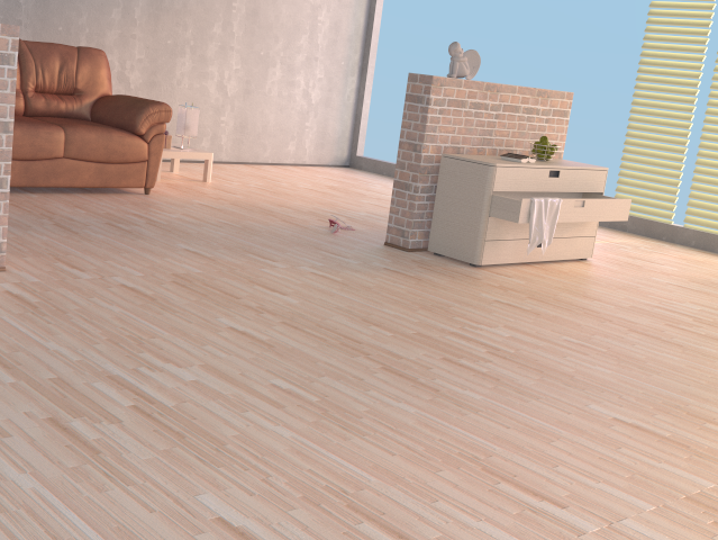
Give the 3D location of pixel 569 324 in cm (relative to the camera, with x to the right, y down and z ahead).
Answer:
(98, 25, 473)

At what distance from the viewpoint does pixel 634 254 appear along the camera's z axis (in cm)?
712

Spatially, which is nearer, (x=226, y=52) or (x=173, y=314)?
(x=173, y=314)

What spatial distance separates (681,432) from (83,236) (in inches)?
127

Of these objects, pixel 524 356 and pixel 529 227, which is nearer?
pixel 524 356

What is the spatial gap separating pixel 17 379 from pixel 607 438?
1.86 meters

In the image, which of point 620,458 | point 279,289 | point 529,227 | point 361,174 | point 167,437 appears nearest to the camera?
point 167,437

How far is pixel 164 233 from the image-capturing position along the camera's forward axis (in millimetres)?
5634

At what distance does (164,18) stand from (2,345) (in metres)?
5.92

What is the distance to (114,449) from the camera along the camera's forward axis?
260 centimetres

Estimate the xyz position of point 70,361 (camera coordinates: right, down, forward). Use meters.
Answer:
(-0.95, 0.30, 3.24)

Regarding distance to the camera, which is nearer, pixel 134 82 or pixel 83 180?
pixel 83 180

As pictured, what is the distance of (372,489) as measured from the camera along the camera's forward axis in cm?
259

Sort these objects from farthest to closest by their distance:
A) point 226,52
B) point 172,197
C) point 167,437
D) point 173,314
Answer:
point 226,52, point 172,197, point 173,314, point 167,437

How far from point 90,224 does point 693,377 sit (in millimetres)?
3319

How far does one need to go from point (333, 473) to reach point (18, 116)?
4.81m

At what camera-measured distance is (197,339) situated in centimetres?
369

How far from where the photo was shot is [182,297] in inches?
168

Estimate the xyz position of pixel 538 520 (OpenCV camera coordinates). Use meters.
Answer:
(0.45, 0.63, 2.55)

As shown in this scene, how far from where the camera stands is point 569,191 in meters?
6.27

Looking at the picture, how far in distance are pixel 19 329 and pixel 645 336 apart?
2.80 metres

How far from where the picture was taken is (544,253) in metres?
6.24

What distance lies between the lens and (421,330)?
4.27 m
